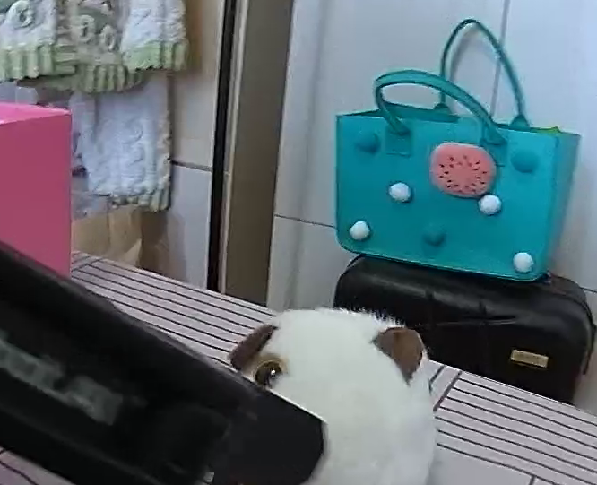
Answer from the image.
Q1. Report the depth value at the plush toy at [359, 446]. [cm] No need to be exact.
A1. 18cm

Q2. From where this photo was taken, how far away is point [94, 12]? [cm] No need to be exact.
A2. 112cm

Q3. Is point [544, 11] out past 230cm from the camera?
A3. no

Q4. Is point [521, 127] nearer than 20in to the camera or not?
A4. no

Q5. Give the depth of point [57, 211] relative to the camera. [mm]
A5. 365mm

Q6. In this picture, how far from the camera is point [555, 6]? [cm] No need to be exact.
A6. 91cm

